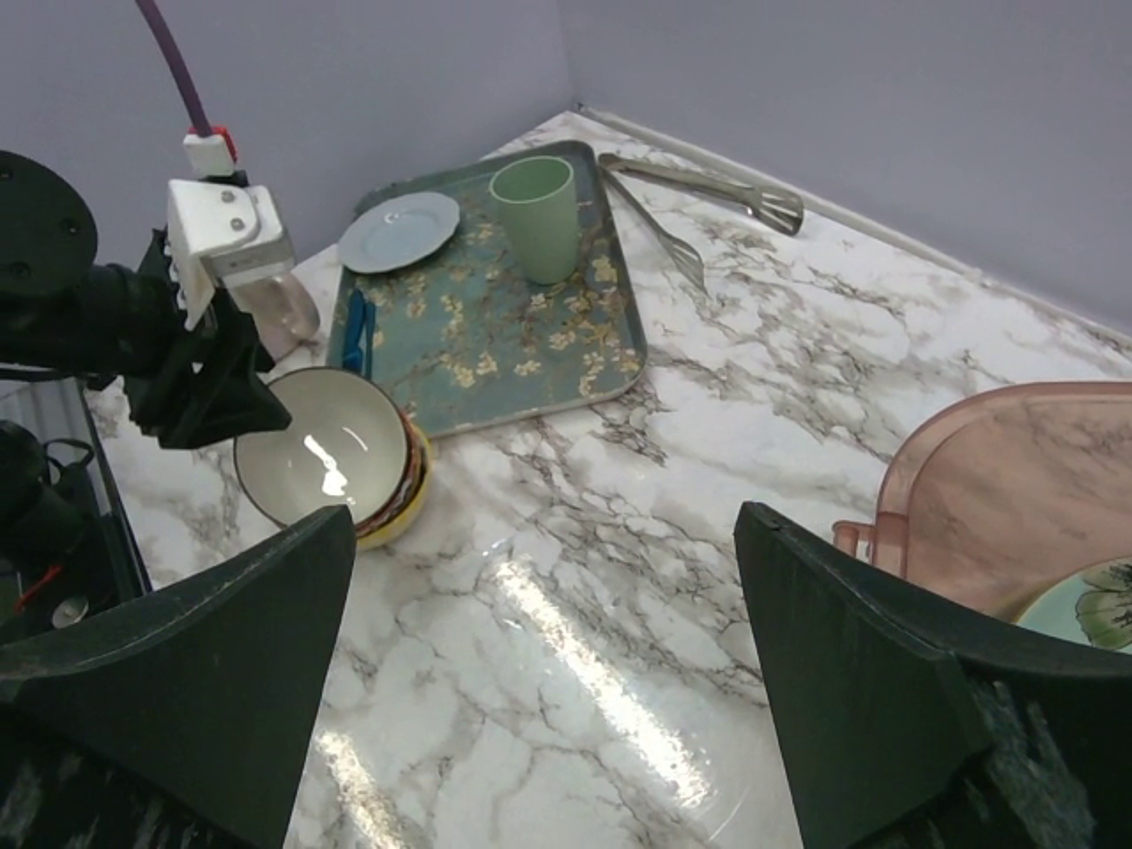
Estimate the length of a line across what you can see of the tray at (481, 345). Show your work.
True size ≈ 30.9 cm
Edges: (332, 335), (623, 260)
Size in pixels = sqrt((623 - 332)^2 + (335 - 260)^2) = 301 px
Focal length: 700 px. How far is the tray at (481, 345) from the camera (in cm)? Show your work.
Distance from the camera = focal length * true size / size in pixels = 700 * 30.9 / 301 = 71.9 cm
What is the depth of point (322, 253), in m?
0.849
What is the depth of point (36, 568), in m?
0.587
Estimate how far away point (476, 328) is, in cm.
68.7
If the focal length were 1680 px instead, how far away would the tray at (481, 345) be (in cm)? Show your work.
Distance from the camera = focal length * true size / size in pixels = 1680 * 30.9 / 301 = 172.5 cm
